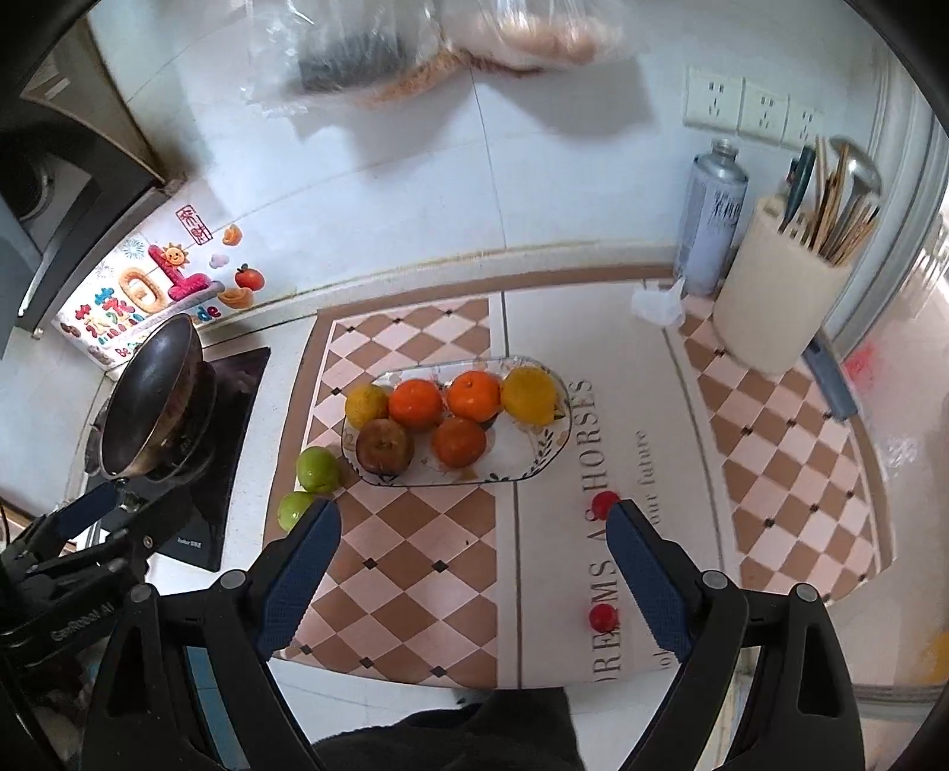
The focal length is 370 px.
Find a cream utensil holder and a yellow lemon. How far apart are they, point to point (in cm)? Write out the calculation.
Cream utensil holder: pixel (772, 335), depth ≈ 33.6 cm
Yellow lemon: pixel (528, 392), depth ≈ 37.8 cm
Gap across the image ≈ 32.3 cm
Depth gap = 37.8 - 33.6 = 4.2 cm
Straight-line distance = sqrt(gap across the image^2 + depth gap^2) = sqrt(32.3^2 + 4.2^2) = 32.6 cm
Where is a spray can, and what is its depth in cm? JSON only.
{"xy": [719, 183], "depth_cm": 31.0}
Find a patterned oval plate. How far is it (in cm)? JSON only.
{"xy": [519, 451], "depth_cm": 40.4}
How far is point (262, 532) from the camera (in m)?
0.419
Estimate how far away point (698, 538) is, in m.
0.320
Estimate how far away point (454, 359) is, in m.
0.496
